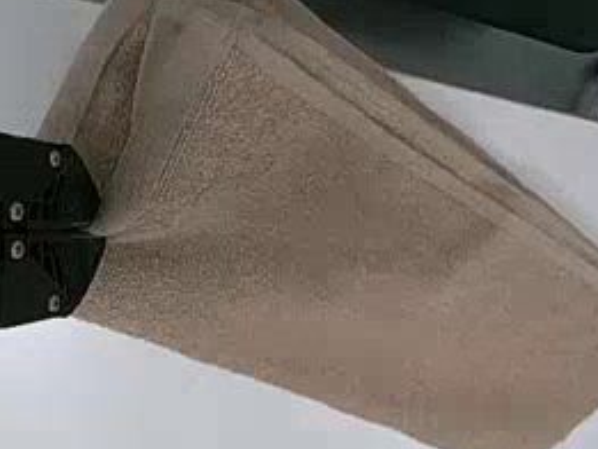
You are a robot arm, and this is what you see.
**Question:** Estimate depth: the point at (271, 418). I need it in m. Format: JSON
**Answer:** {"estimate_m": 0.361}

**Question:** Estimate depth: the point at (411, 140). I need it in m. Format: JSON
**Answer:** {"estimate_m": 0.254}

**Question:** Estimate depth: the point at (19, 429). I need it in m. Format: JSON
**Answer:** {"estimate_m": 0.333}

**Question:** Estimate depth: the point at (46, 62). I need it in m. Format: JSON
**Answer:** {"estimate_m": 0.221}

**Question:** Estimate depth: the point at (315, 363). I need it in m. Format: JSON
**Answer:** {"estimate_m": 0.315}

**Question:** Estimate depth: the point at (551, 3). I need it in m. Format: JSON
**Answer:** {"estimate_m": 0.697}

